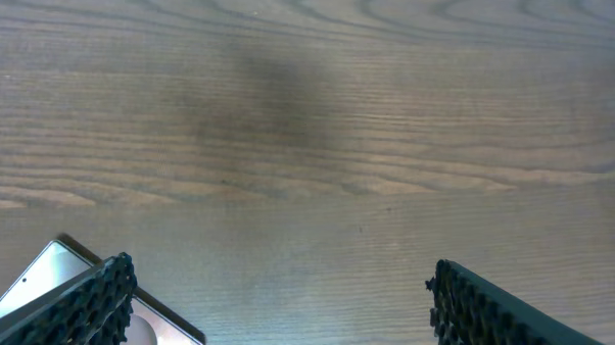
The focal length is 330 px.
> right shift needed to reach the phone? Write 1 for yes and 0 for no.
0
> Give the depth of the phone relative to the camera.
About 279 mm
